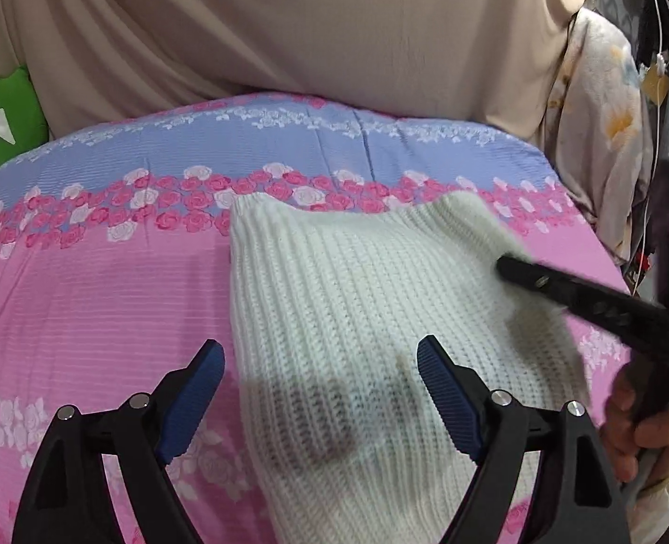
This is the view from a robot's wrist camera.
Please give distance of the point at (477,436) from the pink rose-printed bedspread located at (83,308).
approx 27.1 cm

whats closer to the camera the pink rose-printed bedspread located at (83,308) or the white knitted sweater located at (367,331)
That would be the white knitted sweater.

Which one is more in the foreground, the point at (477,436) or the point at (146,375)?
That would be the point at (477,436).

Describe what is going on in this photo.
A pale knitted garment is lying on a bed covered with a floral sheet. The two jaws of a gripper reach in from the bottom of the view, and a hand on the right is holding another black device close to the garment. Plain beige fabric fills the background behind the bed.

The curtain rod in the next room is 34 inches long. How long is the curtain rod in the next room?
The curtain rod in the next room is 34 inches long.

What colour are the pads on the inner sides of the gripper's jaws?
The pads are dark blue.

